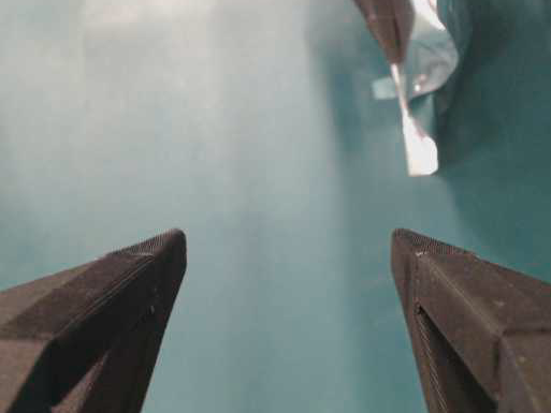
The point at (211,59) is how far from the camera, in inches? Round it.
That's 10 inches.
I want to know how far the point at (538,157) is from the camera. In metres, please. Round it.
Roughly 0.21 metres from the viewpoint.
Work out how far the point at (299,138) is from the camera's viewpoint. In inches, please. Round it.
It's 9 inches away.
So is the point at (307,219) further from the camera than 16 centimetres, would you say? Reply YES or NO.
YES
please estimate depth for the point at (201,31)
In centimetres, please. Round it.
I'd estimate 26 centimetres.
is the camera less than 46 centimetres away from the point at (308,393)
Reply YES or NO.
YES
